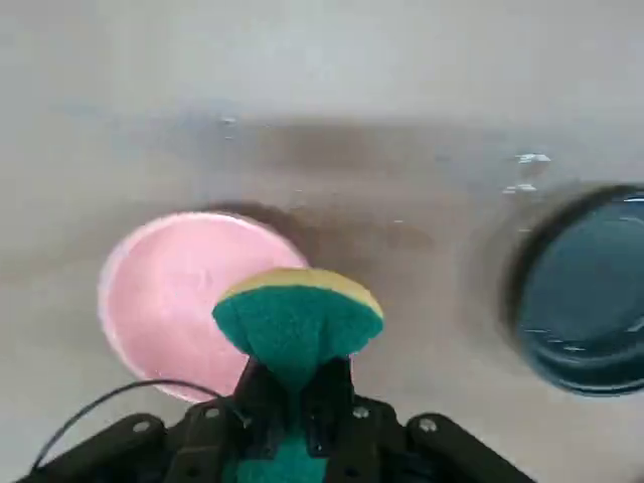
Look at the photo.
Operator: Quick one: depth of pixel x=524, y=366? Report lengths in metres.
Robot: Roughly 0.319 m from the viewpoint.
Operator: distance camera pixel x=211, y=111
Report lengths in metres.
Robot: Roughly 0.246 m from the viewpoint.
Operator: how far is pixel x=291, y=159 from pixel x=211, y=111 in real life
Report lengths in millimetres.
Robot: It's about 58 mm.
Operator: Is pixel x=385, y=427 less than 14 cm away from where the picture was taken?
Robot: yes
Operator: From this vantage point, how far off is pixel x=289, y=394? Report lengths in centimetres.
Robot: Roughly 12.8 cm from the viewpoint.
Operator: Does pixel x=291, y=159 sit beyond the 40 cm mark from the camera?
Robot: no
